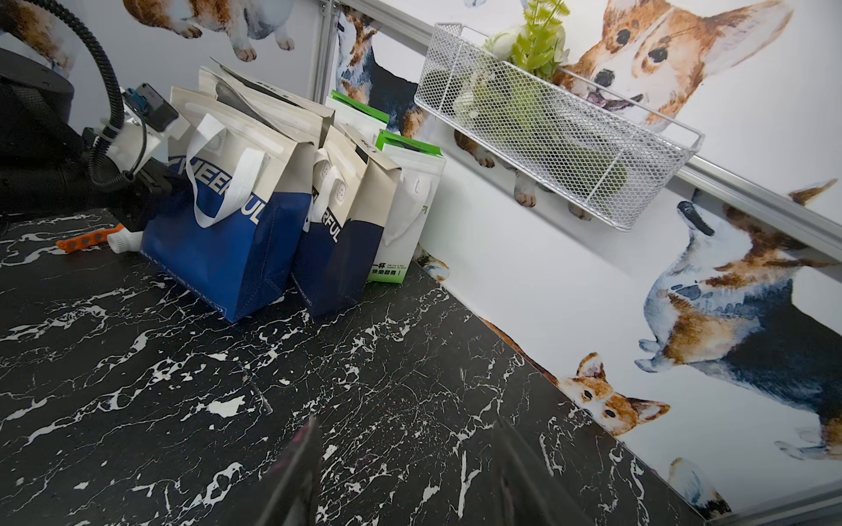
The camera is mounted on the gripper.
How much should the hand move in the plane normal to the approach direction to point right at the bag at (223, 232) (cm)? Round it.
Move 25 centimetres left and 5 centimetres down.
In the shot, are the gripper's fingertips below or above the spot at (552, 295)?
The gripper's fingertips appear below the spot at (552, 295) in the shot.
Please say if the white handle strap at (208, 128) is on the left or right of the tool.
Left!
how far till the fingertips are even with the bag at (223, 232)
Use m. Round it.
Estimated 0.30 metres.
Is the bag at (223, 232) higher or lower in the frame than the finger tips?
The bag at (223, 232) is higher in the frame.
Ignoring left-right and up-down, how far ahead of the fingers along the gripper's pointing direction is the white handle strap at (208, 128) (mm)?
328 millimetres forward.
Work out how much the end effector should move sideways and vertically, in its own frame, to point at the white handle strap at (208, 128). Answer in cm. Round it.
It's 25 centimetres left and 7 centimetres up.
